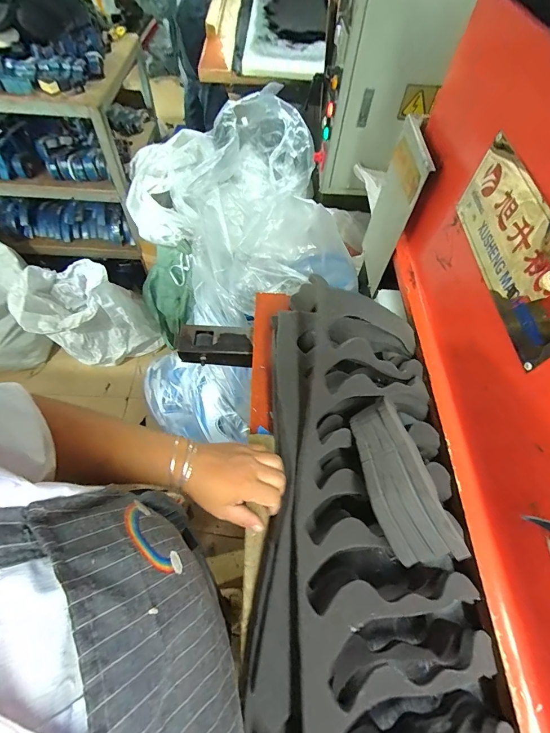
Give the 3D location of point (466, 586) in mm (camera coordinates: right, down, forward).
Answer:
(214, 246, 376)

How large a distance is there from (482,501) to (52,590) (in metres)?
0.44

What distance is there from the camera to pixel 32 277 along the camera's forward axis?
1.34 m

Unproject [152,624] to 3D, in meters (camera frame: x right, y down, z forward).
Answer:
(-0.074, 0.156, 0.204)

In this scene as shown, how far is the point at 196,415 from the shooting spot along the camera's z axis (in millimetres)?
1077

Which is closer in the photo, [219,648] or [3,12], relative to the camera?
[219,648]

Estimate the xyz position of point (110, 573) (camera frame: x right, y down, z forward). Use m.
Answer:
(-0.099, 0.125, 0.203)

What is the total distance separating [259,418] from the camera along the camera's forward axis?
54.7cm

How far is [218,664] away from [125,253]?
58.34 inches

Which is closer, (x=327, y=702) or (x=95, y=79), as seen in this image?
(x=327, y=702)

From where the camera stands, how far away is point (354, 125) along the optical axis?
3.076 ft

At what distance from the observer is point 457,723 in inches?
13.28

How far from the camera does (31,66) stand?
90.3 centimetres

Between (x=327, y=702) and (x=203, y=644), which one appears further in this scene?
(x=327, y=702)

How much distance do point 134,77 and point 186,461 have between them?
2.47 metres

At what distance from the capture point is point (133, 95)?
6.553ft

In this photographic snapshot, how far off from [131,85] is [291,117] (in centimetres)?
144.1

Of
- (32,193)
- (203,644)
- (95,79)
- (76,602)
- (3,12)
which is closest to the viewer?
(76,602)

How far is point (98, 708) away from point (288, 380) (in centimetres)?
38.8

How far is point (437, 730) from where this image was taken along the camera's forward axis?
0.34 meters

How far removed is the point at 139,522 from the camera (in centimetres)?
24.9

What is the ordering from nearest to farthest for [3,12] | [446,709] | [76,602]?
[76,602] → [446,709] → [3,12]

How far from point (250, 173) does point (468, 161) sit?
110.2 cm
